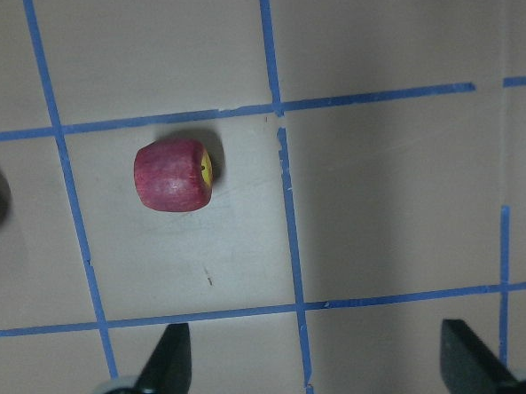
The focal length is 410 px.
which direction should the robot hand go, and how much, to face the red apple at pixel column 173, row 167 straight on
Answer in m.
left: 0.115; up: 0.046
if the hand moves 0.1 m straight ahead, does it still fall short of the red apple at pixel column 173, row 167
yes
